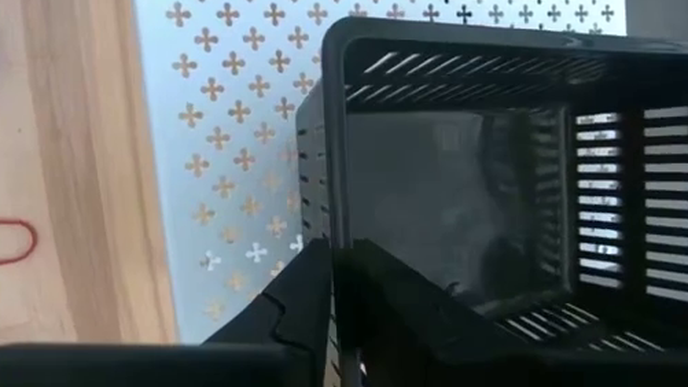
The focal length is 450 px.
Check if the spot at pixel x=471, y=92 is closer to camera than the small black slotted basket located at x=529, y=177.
Yes.

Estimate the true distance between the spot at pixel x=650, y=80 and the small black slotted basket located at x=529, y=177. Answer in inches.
2.2 in.

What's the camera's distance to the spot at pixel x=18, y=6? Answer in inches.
8.8 in.

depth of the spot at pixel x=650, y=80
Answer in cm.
17.0 cm.

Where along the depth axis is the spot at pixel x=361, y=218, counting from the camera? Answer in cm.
16.9 cm.

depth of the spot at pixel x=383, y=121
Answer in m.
0.171 m.

